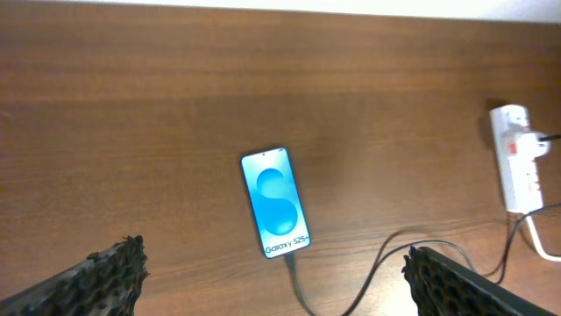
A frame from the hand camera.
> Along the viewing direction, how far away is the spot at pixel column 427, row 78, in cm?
55 cm
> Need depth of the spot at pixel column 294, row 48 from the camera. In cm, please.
49 cm
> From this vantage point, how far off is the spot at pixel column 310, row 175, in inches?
18 in
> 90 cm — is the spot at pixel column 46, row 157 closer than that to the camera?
yes
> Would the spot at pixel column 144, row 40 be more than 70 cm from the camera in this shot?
no
